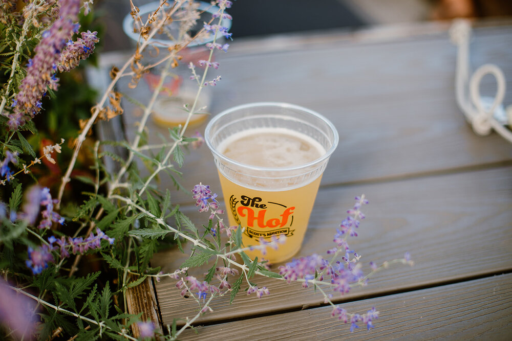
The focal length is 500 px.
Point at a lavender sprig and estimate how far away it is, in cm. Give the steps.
Position in the image: (64, 249)
Edge pixels: (25, 261), (113, 239)
Size in the image = √((113 − 25)² + (261 − 239)²) = 91 px
Actual size ≈ 5.7 cm
Distance from the camera = focal length × actual size / size in the image = 500 × 5.7 / 91 = 31.3 cm
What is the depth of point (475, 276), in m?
0.38
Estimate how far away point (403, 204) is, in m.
0.44
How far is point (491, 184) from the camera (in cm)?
46.1
